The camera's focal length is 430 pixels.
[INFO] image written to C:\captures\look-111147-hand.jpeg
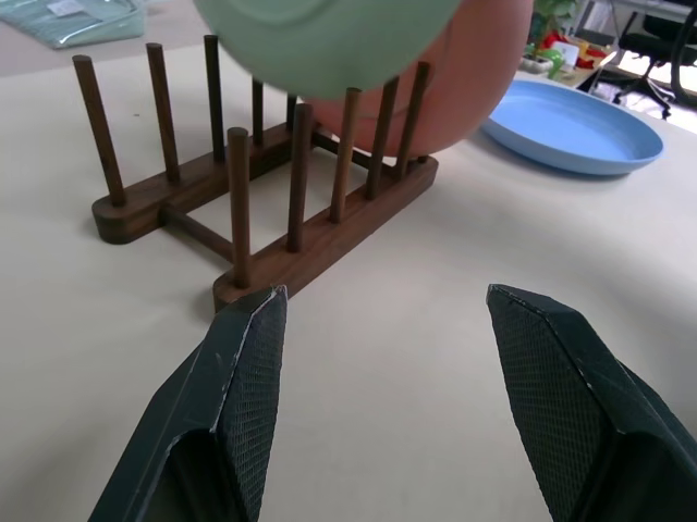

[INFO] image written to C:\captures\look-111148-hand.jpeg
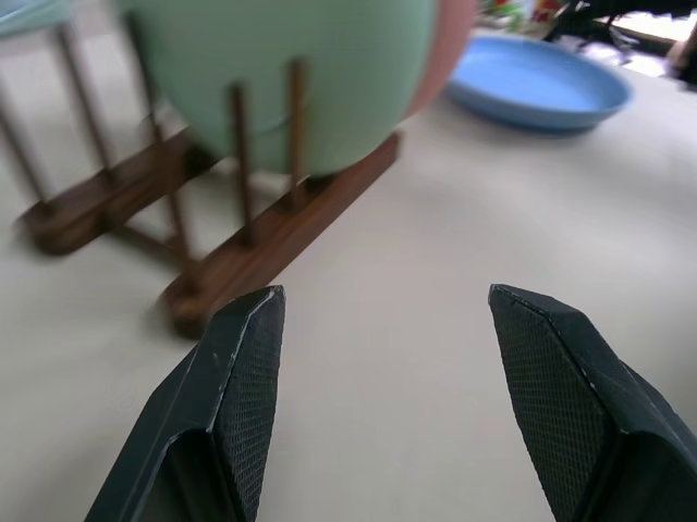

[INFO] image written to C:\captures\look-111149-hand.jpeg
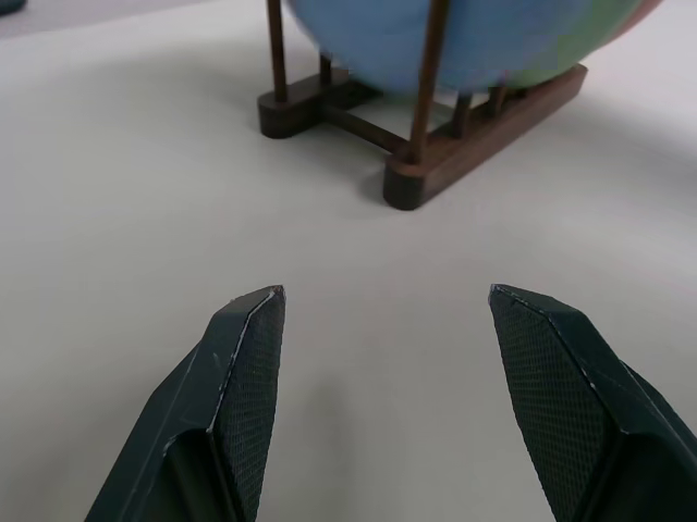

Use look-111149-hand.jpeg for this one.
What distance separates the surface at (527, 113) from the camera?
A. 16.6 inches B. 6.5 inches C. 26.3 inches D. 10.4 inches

D

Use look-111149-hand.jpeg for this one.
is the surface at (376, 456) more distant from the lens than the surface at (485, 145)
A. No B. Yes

A

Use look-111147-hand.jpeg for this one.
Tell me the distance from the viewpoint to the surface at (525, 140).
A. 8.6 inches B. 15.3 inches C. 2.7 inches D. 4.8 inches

B

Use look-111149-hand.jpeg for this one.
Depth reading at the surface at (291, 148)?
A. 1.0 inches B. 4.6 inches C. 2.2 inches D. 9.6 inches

D

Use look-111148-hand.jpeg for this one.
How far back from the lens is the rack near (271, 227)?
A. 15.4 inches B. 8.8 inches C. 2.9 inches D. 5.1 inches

B

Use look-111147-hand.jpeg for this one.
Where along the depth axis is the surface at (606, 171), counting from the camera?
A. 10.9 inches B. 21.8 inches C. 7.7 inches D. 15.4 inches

D

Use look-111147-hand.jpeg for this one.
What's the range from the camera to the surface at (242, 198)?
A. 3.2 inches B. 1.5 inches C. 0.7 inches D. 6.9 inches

D

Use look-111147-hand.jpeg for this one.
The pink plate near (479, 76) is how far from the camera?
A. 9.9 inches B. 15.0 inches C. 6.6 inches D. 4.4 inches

A

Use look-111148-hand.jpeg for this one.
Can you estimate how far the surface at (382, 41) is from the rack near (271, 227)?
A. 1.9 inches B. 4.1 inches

B

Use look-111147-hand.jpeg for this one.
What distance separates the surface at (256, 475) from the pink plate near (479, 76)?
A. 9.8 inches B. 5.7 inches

A

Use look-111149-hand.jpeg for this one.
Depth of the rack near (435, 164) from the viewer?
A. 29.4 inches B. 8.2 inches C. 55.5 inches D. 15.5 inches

B

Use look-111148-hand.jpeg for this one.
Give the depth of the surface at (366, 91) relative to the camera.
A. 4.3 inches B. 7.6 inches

B

